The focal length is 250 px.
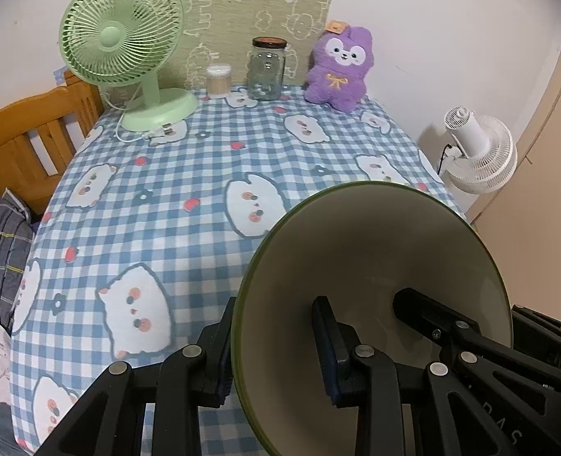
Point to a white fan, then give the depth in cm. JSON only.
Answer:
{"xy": [481, 152], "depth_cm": 56.2}

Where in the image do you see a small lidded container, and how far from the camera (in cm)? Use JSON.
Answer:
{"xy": [219, 80], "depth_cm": 45.9}

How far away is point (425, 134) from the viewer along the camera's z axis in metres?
0.76

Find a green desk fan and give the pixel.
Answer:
(124,33)

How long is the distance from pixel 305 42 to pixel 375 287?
23.26 inches

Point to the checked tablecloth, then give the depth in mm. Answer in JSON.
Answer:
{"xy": [178, 181], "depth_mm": 333}

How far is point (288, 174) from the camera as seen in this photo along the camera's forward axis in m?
0.36

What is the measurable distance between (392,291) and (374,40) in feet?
2.14

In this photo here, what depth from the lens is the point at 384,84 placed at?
0.59 metres

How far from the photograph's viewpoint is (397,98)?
634mm

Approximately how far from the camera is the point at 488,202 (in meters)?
0.99

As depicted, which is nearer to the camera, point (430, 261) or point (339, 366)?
point (339, 366)

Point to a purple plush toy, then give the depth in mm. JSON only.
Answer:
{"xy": [340, 68], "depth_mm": 452}

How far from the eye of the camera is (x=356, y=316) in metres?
0.13

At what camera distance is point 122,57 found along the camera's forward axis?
25.6 cm

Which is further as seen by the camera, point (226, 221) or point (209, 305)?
point (226, 221)

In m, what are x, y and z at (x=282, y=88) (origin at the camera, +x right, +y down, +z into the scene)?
(0.004, -0.310, 0.502)

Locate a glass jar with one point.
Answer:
(266, 68)

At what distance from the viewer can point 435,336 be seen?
0.303 feet

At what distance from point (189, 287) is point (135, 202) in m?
0.15

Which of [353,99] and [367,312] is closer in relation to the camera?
[367,312]

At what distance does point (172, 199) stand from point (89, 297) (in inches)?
6.55

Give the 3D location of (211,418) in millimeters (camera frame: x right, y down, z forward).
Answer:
(-61, 166, 168)
